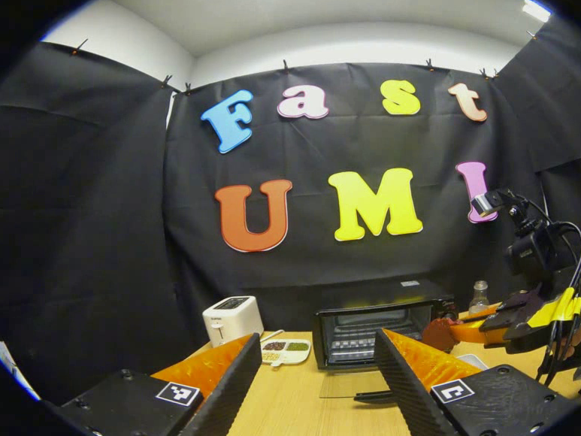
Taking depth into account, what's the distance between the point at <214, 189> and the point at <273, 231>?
33.5 cm
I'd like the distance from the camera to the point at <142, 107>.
82.8 cm
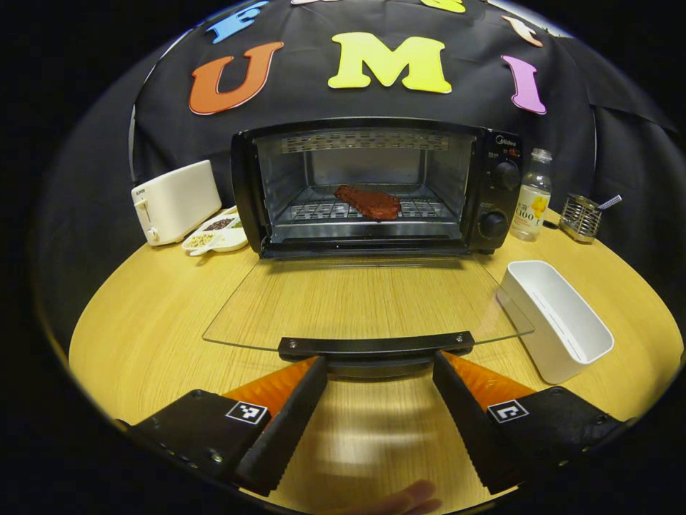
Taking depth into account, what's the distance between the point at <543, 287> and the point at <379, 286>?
20.7 cm
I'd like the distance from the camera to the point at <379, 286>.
26.0 cm
